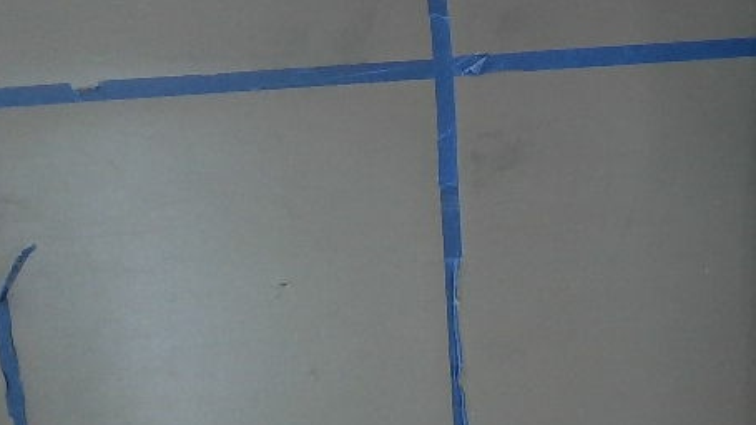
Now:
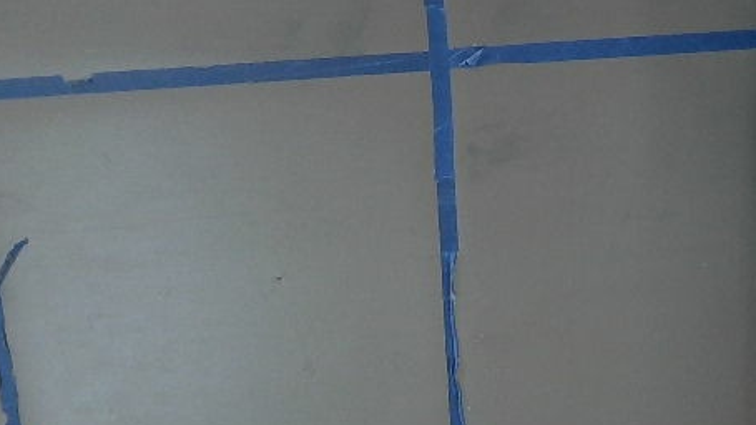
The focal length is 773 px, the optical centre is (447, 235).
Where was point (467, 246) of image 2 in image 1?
[470, 252]
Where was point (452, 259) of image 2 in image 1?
[456, 265]
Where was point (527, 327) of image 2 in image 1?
[530, 333]
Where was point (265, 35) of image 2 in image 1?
[270, 43]
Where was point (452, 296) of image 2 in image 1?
[456, 301]
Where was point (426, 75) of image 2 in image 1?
[429, 83]
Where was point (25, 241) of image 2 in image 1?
[33, 247]
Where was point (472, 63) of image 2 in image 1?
[475, 71]
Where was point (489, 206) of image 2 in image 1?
[492, 213]
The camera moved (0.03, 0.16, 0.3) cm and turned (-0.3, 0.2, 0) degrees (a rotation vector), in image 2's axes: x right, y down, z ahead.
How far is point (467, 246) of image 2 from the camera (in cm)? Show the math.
Same point in image 1: (470, 252)
Lens distortion: small
With the camera's turn undone = (470, 252) rotated by (0.3, -0.2, 0) degrees = (467, 248)
Shift in y = 248 - 246 = 2 px, too small to triangulate
Estimated depth ≈ 42.3 cm
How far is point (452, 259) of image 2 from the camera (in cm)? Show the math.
Same point in image 1: (456, 265)
Lens distortion: small
With the camera's turn undone = (456, 265) rotated by (0.3, -0.2, 0) degrees = (453, 261)
Shift in y = 261 - 259 = 2 px, too small to triangulate
Estimated depth ≈ 42.4 cm
